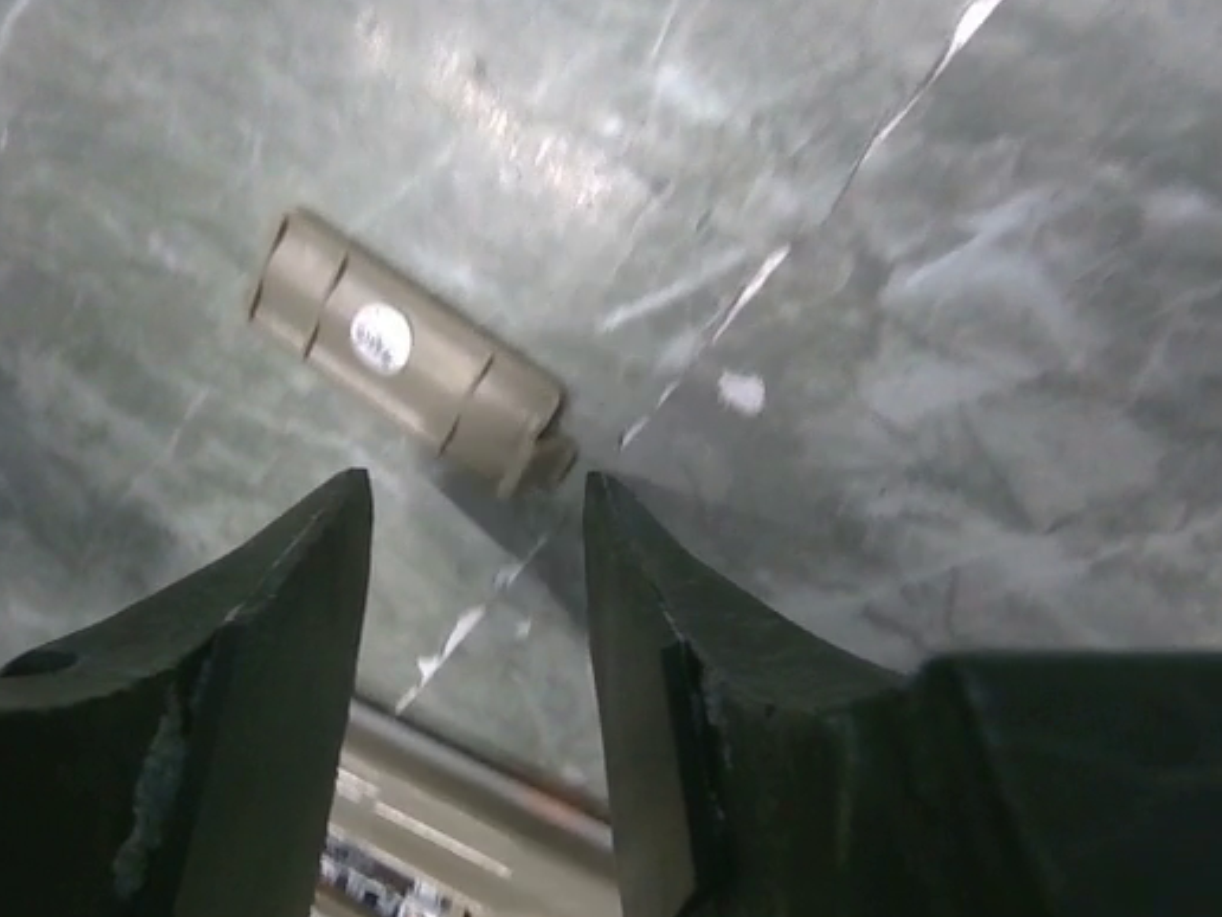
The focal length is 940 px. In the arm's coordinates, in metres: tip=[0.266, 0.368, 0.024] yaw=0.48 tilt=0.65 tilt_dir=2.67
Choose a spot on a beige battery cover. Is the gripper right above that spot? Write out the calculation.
Beige battery cover: at (467, 394)
Where the gripper would land: (496, 473)
Gap right in the picture ≈ -0.004 m
Gap up in the picture ≈ 0.013 m
Picture right, in the arm's axes = (cos(yaw), sin(yaw)) = (cos(0.48), sin(0.48)) = (0.887, 0.462)
Picture up, in the arm's axes = (-sin(yaw), cos(yaw)) = (-0.462, 0.887)
Move = gap right × picture right + gap up × picture up = -0.004 × (0.887, 0.462) + 0.013 × (-0.462, 0.887) = (-0.010, 0.010) m
Goal = tip + move = (0.266, 0.368) + (-0.010, 0.010) = (0.256, 0.378) m
Length of the move = √((-0.010)² + 0.010²) = 0.014 m
Lined up (within 0.02 m)? 0.014 < 0.02, so yes
